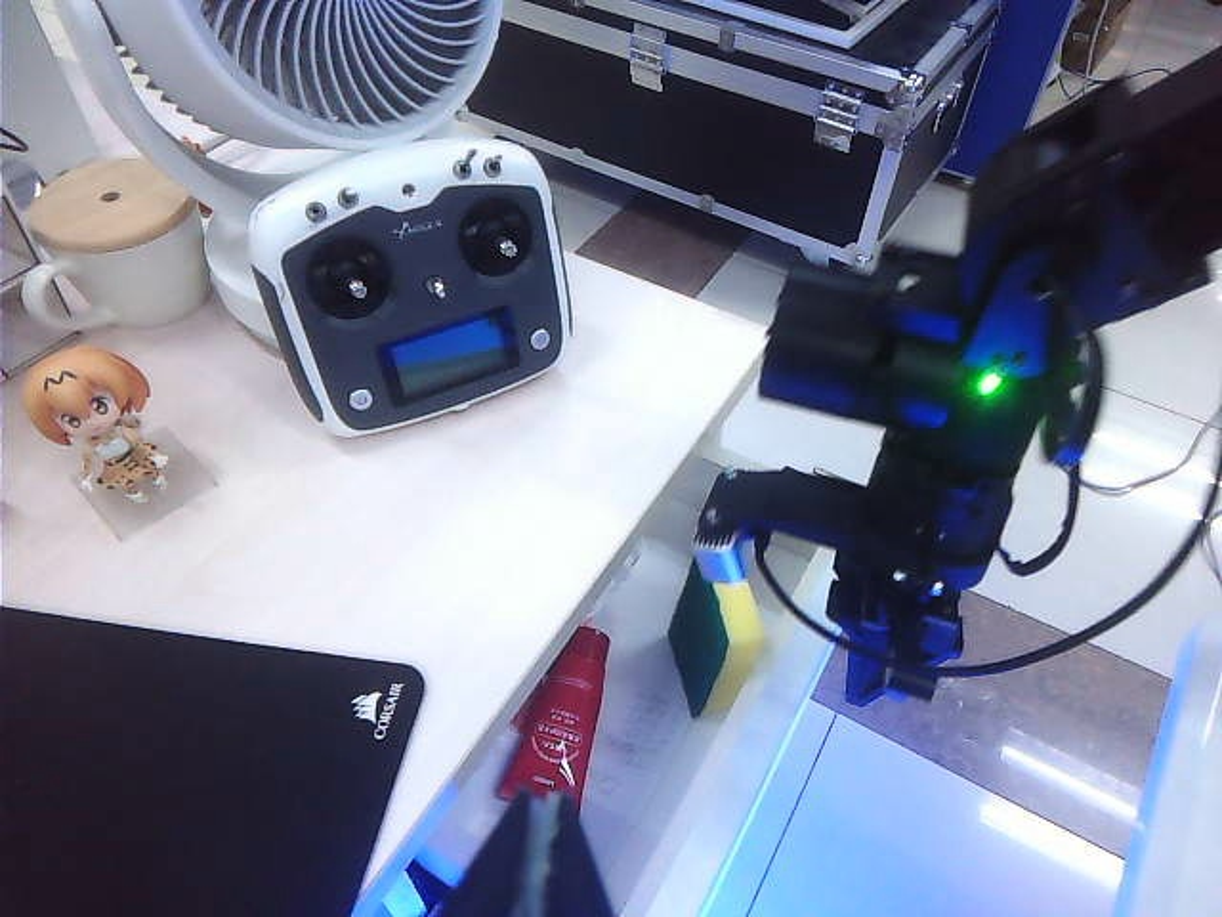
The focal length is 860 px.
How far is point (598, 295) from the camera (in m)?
0.65
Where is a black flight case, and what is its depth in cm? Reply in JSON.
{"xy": [762, 98], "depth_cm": 167.4}
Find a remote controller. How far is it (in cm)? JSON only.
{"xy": [422, 285], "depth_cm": 50.1}
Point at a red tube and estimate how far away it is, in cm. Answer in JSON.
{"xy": [558, 719], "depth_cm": 57.6}
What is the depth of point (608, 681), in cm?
61.1
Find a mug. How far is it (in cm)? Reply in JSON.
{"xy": [113, 237], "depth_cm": 55.5}
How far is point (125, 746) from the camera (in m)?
0.41
